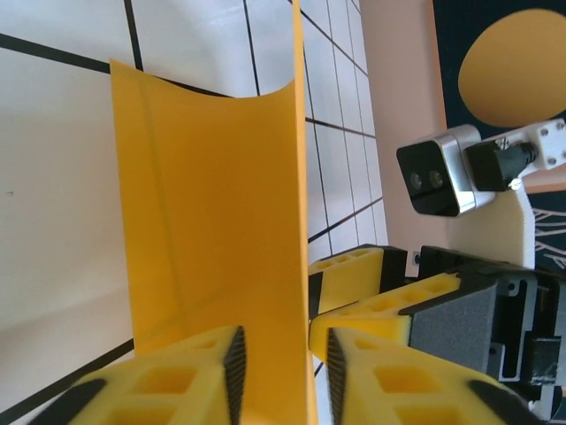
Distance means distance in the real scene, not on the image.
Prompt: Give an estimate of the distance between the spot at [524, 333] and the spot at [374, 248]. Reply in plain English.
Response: About 89 mm, straight-line.

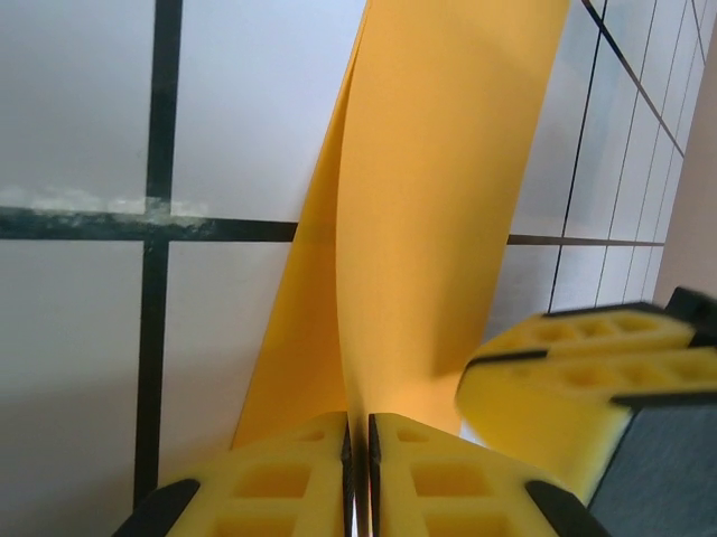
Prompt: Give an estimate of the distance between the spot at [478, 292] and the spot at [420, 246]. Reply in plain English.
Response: About 44 mm, straight-line.

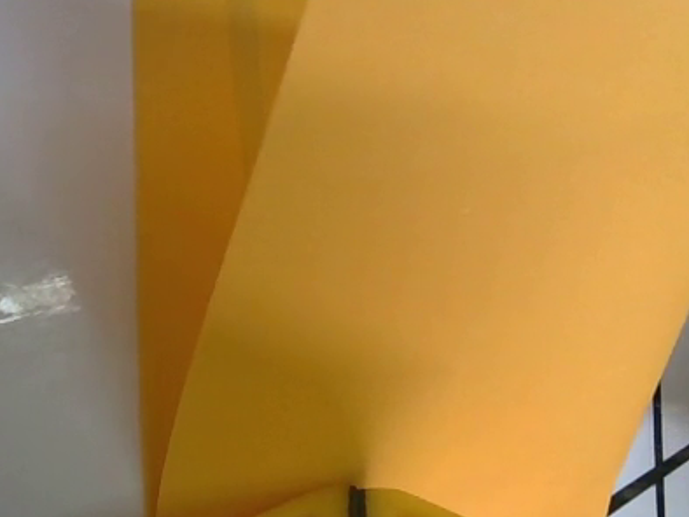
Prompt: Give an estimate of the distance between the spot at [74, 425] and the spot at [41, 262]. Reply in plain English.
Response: About 18 mm, straight-line.

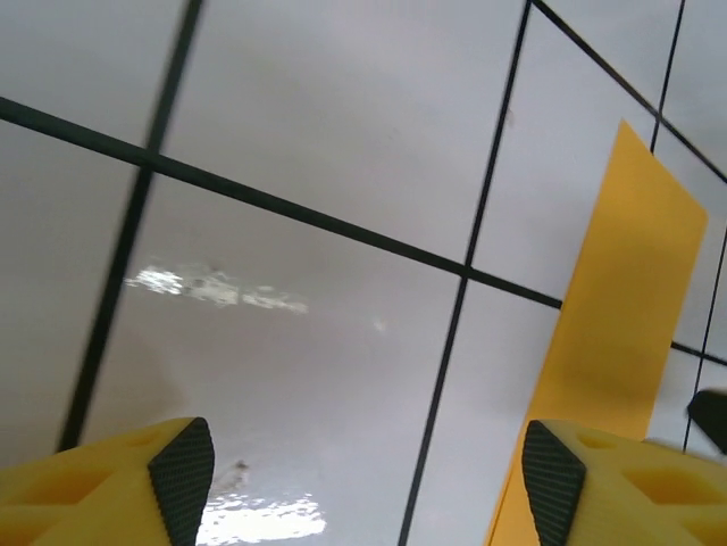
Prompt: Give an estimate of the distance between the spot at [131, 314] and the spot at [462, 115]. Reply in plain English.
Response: About 112 mm, straight-line.

